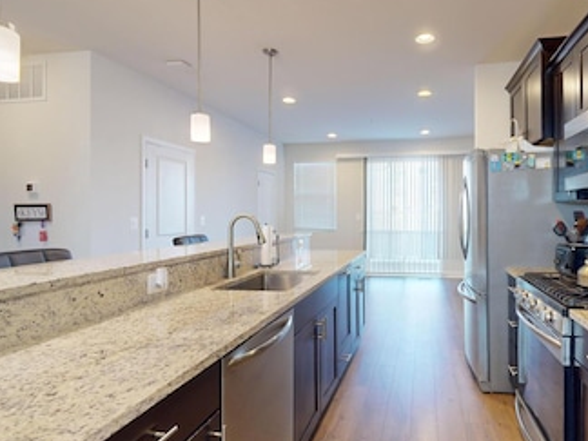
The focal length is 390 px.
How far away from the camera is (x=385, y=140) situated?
7.07 meters

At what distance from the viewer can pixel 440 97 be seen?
433 cm

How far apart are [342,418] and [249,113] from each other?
433 cm

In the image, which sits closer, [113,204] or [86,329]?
[86,329]

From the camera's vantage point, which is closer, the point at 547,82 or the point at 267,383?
the point at 267,383

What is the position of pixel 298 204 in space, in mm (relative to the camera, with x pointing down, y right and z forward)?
(-334, 217, 7868)

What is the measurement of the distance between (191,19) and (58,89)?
1.66 m

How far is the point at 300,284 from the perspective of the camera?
88.5 inches

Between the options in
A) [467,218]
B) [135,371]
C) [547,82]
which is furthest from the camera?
[467,218]

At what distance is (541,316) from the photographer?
5.26ft

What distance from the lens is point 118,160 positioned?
13.7 feet

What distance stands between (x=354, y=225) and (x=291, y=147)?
204 cm

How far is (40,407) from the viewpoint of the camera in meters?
0.89

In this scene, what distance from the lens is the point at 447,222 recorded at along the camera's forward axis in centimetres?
681

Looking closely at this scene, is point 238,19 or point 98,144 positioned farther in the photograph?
point 98,144

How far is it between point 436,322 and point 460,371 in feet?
4.46

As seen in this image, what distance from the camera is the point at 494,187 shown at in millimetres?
2503

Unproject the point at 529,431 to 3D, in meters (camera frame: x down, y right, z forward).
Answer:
(1.08, 1.21, 1.80)

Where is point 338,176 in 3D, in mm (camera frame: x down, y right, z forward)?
(-850, 967, 7477)

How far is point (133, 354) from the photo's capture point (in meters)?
1.18

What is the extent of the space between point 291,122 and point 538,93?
4.13 meters

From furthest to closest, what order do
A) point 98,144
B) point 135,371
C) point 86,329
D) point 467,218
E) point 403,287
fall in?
point 403,287
point 98,144
point 467,218
point 86,329
point 135,371

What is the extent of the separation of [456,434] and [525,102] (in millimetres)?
2311
